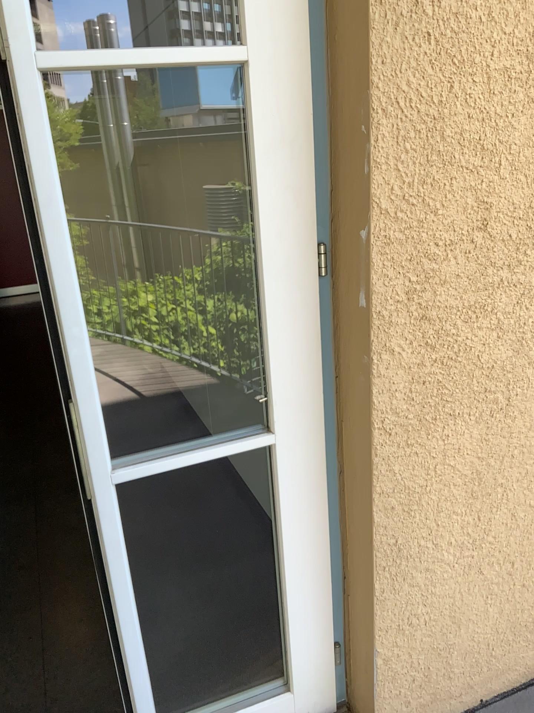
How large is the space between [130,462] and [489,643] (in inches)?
44.7

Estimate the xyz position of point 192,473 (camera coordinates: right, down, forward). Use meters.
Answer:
(-0.37, 0.62, 2.96)

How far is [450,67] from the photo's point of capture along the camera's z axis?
1.08 meters

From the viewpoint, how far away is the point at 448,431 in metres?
1.36

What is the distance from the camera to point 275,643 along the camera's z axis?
1.89 m

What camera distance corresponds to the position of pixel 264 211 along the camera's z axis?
46.6 inches

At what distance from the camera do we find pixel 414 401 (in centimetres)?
130

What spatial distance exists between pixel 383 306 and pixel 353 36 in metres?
0.49

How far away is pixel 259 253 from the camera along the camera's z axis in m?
1.22

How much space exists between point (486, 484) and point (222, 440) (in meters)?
0.66

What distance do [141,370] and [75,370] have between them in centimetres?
329

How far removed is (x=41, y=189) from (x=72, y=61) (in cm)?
22

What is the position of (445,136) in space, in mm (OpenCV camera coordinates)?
(337, -398, 1118)

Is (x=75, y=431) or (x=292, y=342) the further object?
(x=292, y=342)

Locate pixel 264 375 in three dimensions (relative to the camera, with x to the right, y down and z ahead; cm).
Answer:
(0, 6, 131)

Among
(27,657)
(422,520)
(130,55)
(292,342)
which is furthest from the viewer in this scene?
(27,657)

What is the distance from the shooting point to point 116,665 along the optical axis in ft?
4.88

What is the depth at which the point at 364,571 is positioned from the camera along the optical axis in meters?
1.44

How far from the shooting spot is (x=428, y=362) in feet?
4.19

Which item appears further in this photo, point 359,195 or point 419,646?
point 419,646

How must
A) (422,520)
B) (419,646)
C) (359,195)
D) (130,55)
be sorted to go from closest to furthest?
(130,55)
(359,195)
(422,520)
(419,646)

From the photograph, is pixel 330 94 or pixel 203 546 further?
pixel 203 546

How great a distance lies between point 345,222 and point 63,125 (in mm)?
552
